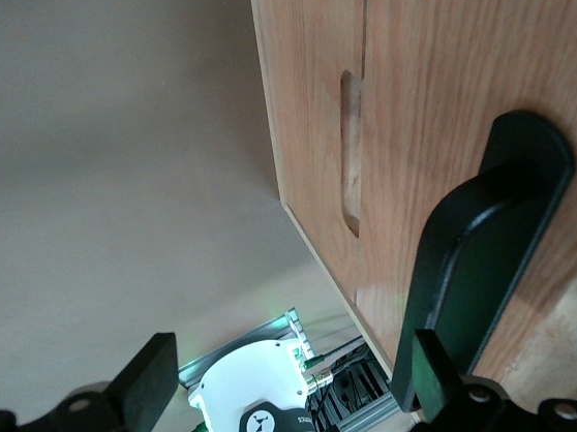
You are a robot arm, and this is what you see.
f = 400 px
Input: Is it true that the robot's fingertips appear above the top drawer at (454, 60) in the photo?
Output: No.
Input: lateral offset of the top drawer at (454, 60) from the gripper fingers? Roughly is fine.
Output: Right: 6 cm.
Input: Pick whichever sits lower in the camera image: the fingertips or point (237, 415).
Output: Point (237, 415).
